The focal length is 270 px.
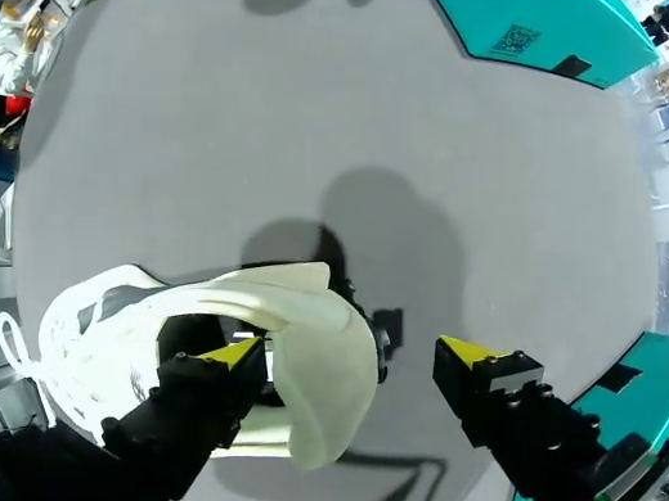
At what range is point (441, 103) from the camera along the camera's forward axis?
18.9 cm

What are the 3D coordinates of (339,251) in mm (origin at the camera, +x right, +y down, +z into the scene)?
(3, 0, 184)

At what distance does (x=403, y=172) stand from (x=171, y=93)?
0.697 ft

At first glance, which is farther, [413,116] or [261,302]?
[413,116]

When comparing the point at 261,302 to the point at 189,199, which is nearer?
the point at 261,302

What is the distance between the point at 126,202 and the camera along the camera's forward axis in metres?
0.18

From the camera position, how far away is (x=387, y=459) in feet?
0.60

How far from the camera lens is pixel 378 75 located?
0.19 meters

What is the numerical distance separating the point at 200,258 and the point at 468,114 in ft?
0.79

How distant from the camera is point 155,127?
0.18 m

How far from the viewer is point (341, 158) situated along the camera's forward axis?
0.608 feet

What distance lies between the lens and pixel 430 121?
0.618 ft

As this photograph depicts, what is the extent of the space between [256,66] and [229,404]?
0.765 ft

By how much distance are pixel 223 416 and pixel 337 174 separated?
0.16 m

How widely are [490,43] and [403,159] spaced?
0.510ft

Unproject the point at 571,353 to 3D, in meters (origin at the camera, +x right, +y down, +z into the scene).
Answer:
(0.246, 0.113, 0.189)

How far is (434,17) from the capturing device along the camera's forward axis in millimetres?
191

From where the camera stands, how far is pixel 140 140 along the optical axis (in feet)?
0.59

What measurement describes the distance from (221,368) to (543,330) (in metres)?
0.26

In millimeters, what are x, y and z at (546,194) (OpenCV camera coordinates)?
(193, -50, 191)
